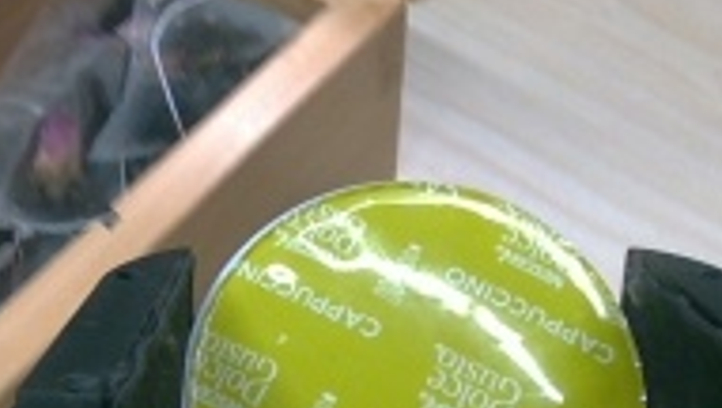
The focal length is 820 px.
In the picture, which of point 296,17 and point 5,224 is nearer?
point 5,224

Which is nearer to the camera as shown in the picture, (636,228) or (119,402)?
(119,402)

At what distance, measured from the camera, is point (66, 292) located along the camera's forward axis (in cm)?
14.6

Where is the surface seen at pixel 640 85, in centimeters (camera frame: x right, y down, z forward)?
(8.9, -3.8, 26.9)

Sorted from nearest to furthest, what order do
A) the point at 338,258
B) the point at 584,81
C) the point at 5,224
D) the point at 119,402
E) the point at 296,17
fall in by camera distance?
the point at 119,402, the point at 338,258, the point at 5,224, the point at 296,17, the point at 584,81

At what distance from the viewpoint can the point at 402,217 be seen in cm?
8.9

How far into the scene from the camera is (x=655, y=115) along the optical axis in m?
0.262

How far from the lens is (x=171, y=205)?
0.509ft

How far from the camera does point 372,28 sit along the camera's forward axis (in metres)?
0.180

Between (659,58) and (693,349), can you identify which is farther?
(659,58)

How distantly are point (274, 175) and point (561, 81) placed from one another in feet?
0.422

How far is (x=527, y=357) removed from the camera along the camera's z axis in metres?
0.085

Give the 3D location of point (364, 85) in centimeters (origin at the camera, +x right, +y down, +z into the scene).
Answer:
(0.1, -2.7, 19.1)

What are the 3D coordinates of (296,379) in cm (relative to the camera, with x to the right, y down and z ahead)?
(-0.7, 1.8, 8.4)

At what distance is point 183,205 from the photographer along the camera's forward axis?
0.510 feet

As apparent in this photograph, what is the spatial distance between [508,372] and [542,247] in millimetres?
14

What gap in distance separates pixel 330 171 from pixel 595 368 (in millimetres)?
123

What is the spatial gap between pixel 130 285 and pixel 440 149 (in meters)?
0.176

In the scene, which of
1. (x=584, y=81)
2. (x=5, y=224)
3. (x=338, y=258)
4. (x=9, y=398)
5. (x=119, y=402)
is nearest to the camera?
(x=119, y=402)

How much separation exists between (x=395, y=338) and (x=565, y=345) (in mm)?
18

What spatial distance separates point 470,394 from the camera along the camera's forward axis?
0.084 m

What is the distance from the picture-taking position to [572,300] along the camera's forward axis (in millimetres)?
88
